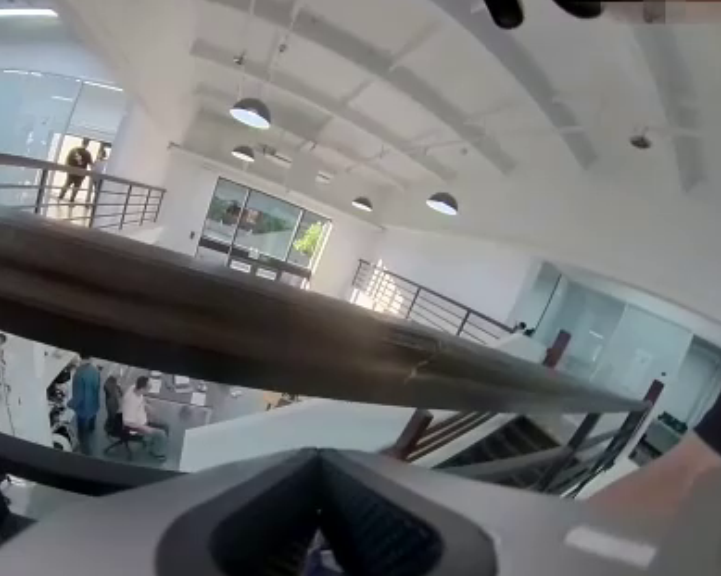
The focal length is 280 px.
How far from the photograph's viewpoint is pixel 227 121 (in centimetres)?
571.3

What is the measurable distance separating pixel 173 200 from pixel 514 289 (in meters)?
7.562

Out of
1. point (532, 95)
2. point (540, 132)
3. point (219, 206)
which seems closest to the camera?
point (532, 95)

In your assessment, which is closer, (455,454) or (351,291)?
(455,454)

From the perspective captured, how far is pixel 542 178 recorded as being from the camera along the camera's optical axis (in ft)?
13.622

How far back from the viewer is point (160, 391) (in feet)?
11.200

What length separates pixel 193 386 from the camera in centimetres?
389.2

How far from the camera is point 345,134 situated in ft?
18.146

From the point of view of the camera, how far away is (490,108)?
3.515 meters

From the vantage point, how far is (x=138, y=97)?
9.184ft

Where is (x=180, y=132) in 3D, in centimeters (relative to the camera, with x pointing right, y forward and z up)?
(-390.7, 522.4, 365.5)

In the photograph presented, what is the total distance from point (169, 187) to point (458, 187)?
655.9 cm

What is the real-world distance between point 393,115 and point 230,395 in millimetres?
6094

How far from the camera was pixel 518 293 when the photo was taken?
14.482 feet

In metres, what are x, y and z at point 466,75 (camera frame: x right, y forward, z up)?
(1.370, 3.081, 2.658)

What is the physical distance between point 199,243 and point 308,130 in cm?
384.7

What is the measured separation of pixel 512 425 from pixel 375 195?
6.052 meters

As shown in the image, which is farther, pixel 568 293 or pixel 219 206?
pixel 219 206

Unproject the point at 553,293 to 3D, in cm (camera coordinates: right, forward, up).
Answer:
(386.3, 521.5, -4.2)

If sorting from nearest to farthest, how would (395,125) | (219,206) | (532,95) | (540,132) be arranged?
1. (532,95)
2. (540,132)
3. (395,125)
4. (219,206)

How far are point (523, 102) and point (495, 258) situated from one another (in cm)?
254.2

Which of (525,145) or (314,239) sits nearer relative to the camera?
(525,145)

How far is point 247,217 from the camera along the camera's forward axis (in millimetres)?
6853
